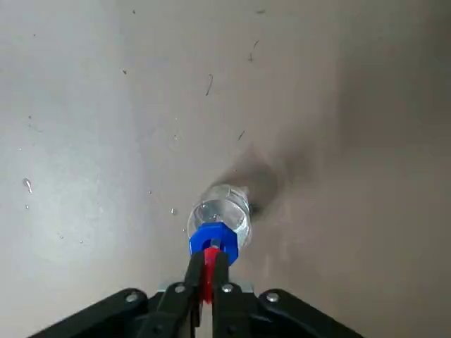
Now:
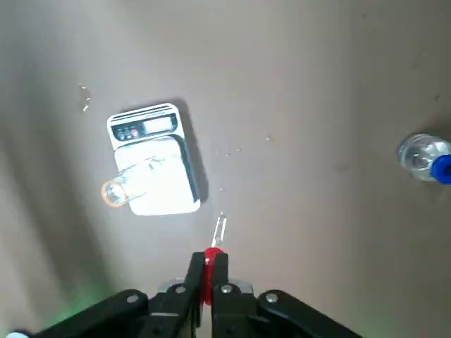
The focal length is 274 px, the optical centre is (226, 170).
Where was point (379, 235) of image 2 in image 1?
hidden
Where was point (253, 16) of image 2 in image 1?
out of view
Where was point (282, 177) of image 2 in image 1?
[51, 239]
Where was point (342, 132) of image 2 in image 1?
[124, 177]
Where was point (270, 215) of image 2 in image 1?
[42, 293]
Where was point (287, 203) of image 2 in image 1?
[64, 276]
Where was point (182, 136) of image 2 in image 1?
out of view
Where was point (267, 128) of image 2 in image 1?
[19, 167]
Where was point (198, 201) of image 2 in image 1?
out of view
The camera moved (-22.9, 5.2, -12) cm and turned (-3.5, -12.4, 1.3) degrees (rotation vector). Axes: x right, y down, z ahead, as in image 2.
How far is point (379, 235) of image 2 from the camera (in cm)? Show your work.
Same point in image 1: hidden, so can't triangulate
Estimated depth: about 46.9 cm
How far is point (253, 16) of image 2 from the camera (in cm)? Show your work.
Same point in image 1: out of view, so can't triangulate
Estimated depth: about 41.7 cm
